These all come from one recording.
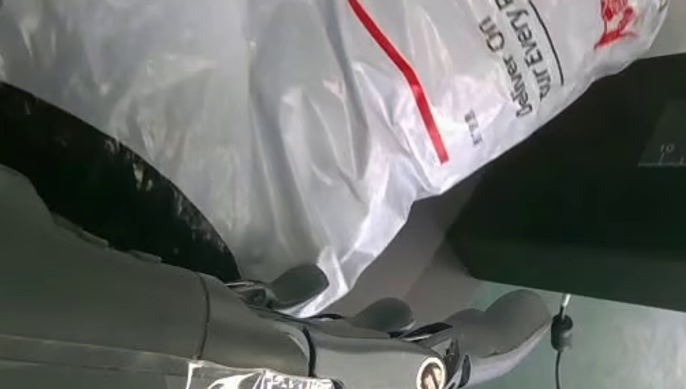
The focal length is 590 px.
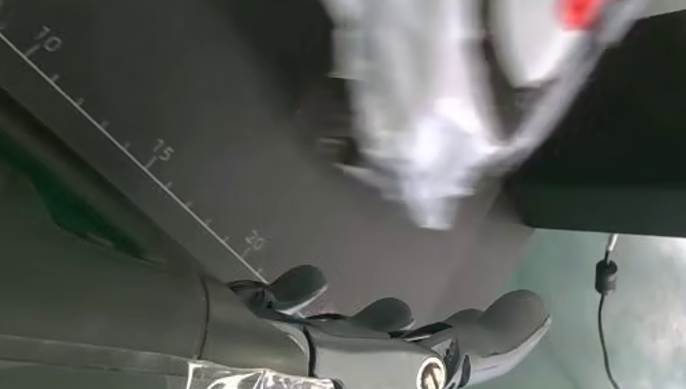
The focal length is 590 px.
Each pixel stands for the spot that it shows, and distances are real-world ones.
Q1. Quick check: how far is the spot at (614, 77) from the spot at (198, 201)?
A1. 0.252 m.

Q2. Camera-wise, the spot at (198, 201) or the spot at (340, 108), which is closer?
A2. The spot at (198, 201).

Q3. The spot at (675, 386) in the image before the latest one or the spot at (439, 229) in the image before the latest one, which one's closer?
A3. The spot at (439, 229) in the image before the latest one.

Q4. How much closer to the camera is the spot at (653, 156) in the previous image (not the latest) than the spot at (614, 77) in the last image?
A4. 0.066 m.

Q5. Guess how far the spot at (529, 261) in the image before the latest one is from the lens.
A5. 0.284 m.

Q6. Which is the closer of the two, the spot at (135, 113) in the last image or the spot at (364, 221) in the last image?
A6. The spot at (135, 113) in the last image.

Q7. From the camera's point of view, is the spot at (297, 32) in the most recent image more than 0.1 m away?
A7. Yes.

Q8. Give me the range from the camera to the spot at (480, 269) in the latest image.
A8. 0.325 m.

